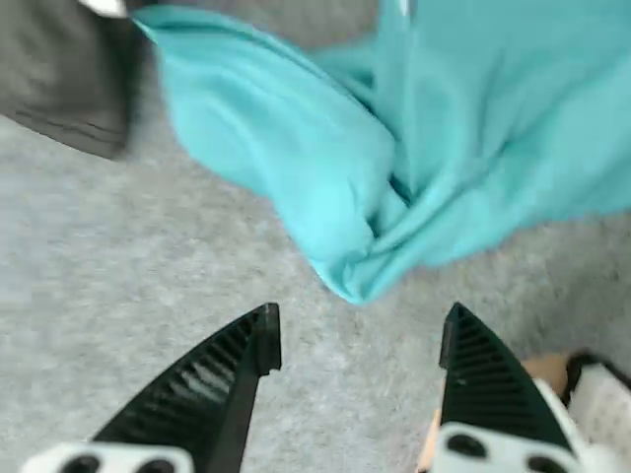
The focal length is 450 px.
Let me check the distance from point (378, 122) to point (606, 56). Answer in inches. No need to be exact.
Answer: About 4 inches
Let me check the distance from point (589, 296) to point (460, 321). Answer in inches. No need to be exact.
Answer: About 6 inches
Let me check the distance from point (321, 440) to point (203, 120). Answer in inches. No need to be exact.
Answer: About 8 inches
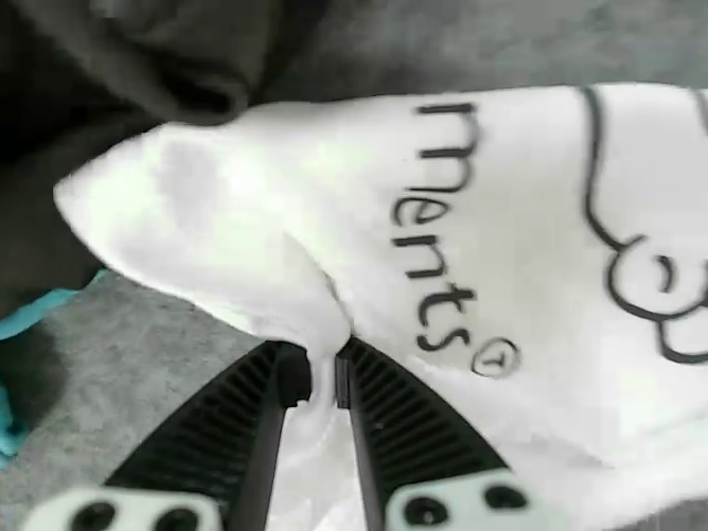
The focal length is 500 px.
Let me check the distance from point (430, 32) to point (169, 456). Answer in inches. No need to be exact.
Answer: About 4 inches
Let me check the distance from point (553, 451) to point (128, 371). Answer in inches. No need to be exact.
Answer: About 5 inches
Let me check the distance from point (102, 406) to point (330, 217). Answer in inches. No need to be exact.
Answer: About 4 inches
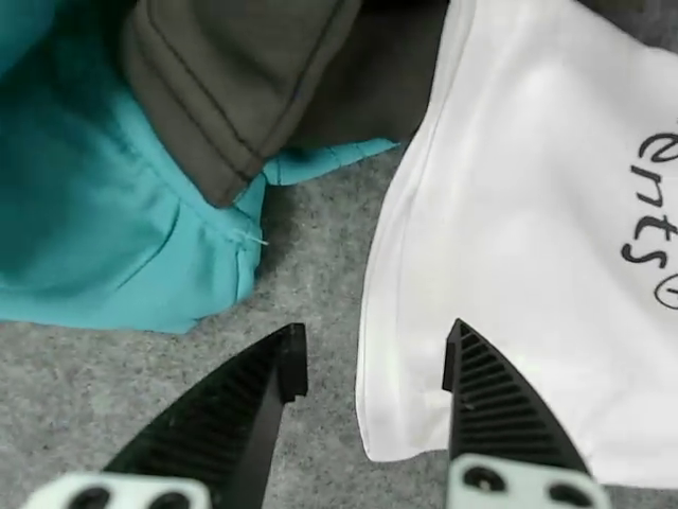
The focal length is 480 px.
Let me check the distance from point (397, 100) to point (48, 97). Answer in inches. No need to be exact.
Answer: About 3 inches
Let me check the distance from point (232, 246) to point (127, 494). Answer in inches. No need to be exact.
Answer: About 3 inches
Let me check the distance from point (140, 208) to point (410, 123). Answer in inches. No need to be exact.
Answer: About 3 inches
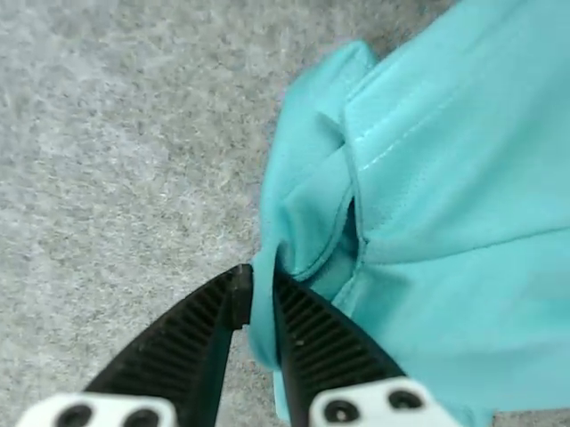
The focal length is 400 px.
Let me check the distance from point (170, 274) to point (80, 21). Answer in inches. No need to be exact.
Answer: About 4 inches
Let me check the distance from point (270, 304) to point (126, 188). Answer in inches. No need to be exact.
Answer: About 3 inches
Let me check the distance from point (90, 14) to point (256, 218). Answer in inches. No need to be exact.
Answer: About 3 inches
